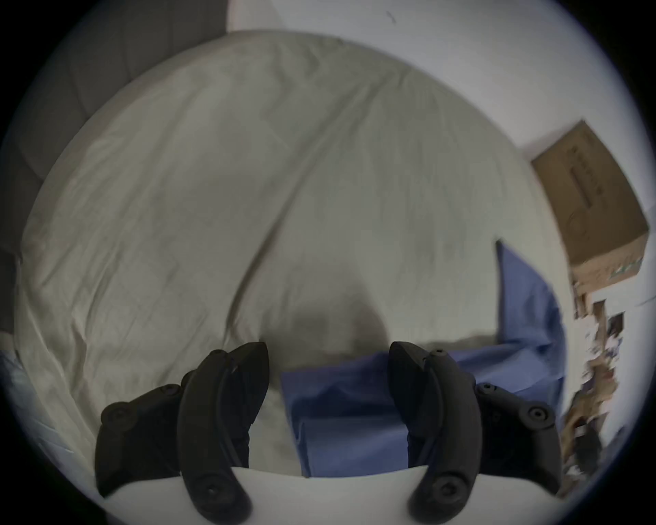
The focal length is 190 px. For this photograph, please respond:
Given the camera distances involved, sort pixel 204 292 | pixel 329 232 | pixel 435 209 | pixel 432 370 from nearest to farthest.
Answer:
pixel 432 370
pixel 204 292
pixel 329 232
pixel 435 209

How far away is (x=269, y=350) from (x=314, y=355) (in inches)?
0.95

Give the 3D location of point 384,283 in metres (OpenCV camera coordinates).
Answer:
(0.036, 0.013, 0.121)

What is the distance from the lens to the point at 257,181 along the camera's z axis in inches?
4.74

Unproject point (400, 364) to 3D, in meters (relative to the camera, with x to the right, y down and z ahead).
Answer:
(0.041, 0.058, 0.096)

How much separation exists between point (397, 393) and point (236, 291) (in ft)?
0.358

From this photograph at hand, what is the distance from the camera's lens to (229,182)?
115 millimetres

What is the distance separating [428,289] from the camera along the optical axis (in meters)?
0.128

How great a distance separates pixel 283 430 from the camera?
0.269 ft

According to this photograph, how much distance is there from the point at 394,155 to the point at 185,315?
21.1cm

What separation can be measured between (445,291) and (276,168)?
15.6 cm

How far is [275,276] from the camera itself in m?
0.106

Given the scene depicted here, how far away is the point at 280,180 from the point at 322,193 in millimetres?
30

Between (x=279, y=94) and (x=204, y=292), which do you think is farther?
(x=279, y=94)

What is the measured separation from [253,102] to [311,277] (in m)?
0.191

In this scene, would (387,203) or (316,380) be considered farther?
(387,203)

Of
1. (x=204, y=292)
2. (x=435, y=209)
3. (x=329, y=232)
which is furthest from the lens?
(x=435, y=209)

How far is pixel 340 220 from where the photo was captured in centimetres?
12.6

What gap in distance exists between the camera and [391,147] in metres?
0.166

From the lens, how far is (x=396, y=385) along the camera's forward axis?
96 mm

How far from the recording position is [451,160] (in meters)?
0.193

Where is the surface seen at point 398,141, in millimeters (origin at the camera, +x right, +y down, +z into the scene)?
(75, -130, 173)
